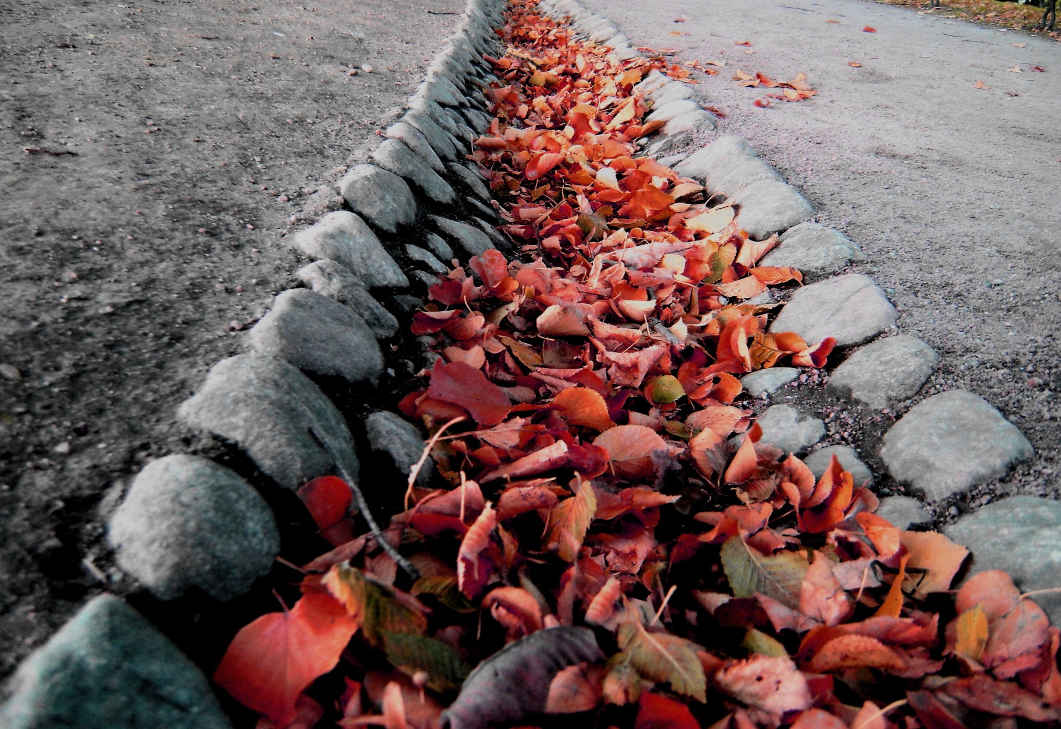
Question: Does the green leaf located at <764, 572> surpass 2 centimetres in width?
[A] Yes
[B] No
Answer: [A] Yes

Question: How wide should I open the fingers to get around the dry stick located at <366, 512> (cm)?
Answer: 0.7 centimetres

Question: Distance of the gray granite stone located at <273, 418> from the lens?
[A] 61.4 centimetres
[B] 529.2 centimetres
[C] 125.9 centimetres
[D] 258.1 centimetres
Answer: [A] 61.4 centimetres

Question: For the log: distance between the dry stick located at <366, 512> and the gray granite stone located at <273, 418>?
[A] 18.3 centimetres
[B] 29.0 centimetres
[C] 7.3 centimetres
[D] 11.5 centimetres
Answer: [D] 11.5 centimetres

